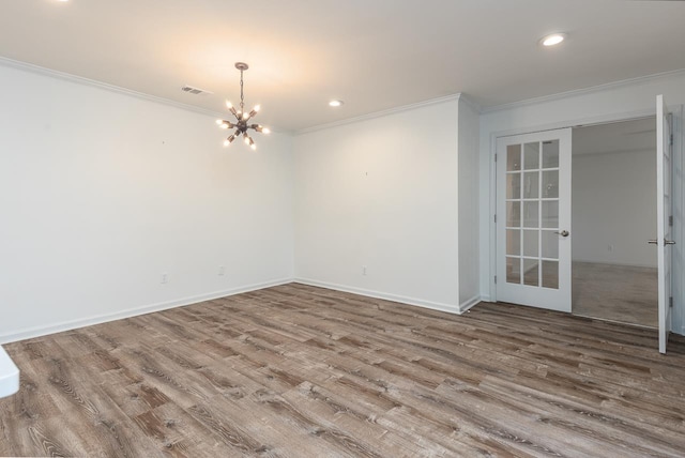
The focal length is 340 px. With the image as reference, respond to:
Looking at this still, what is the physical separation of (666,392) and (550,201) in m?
2.41

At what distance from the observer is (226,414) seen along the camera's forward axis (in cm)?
208

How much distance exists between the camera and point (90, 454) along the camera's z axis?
173 cm

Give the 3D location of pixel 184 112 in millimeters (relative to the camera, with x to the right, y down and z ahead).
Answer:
(-2081, -1531, 4477)

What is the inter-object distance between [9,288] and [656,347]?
6065 millimetres

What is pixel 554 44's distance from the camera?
284cm

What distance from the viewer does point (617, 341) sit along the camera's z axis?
324cm

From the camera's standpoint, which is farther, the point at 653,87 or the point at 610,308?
the point at 610,308

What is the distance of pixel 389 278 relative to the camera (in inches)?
189

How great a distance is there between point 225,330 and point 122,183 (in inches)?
83.3

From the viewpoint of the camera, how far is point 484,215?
4664 millimetres

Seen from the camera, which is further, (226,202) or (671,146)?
(226,202)

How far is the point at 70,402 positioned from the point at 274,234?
3748mm

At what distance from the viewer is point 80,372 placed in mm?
2600

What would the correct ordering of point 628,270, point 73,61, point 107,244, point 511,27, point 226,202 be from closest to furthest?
point 511,27 < point 73,61 < point 107,244 < point 226,202 < point 628,270

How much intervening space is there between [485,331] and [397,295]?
1385mm

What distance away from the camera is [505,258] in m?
4.57

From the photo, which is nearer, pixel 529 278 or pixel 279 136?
pixel 529 278

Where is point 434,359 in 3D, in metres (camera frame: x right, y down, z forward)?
(0.77, 1.10, 2.87)

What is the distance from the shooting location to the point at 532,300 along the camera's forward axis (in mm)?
4398

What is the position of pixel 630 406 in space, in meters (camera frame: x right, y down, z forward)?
(1.84, 1.13, 2.16)

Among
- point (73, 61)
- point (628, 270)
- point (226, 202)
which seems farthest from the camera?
point (628, 270)

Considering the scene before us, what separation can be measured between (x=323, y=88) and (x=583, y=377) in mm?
3618
